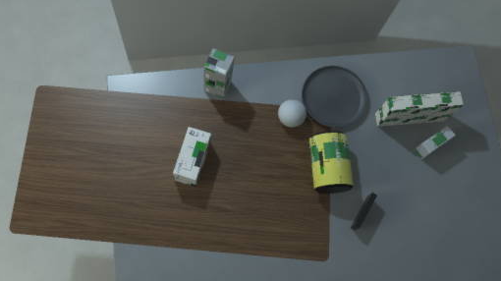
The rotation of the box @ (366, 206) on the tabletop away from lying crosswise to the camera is 59°.
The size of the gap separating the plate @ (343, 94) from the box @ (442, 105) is 0.023 meters.
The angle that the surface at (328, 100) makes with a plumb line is 90°.
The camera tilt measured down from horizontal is 73°.
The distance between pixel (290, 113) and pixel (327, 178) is 0.149 meters.
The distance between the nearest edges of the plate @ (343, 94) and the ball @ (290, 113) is 0.008 meters.
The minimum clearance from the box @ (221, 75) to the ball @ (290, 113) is 0.116 meters.
